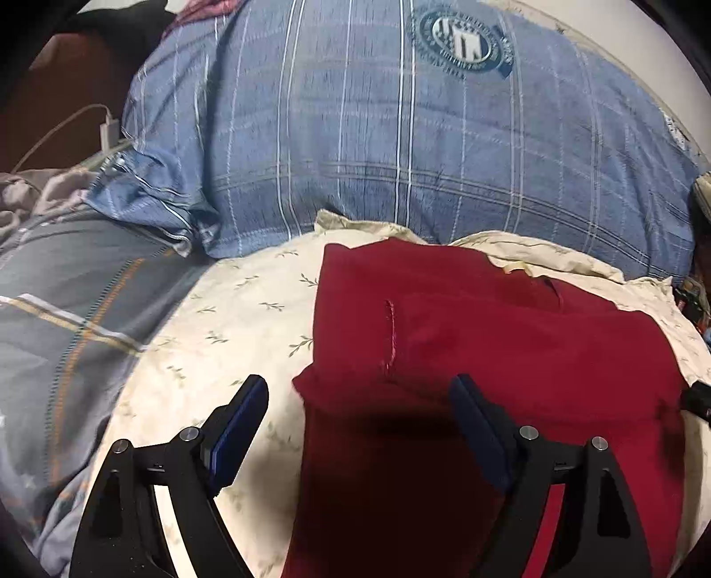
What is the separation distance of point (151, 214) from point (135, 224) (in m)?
0.03

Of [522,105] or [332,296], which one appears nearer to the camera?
[332,296]

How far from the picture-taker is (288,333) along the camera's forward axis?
22.7cm

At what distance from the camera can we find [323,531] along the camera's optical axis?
4.45 inches

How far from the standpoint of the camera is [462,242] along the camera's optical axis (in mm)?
369

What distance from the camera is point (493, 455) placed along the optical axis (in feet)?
0.23

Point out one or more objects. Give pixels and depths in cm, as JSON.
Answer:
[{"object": "big blue plaid pillow", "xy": [400, 146], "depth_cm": 31.6}, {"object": "dark red shirt", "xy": [480, 328], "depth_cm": 20.6}, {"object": "cream leaf-print pillow", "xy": [231, 319], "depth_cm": 24.0}]

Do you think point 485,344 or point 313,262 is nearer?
point 485,344

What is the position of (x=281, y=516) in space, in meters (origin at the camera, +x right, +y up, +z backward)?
(-0.046, -0.125, -0.120)

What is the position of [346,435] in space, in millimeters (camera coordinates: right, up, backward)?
(-8, -82, -157)

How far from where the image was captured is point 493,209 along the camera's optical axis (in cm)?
33.8

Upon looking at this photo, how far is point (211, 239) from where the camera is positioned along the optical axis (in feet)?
1.19

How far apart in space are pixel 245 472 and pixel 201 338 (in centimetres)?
13.7

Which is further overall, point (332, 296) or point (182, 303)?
point (182, 303)

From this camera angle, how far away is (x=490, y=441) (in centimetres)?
7.2

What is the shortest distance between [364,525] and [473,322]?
0.555ft

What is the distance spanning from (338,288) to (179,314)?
0.656 feet

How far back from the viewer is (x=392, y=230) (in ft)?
1.18
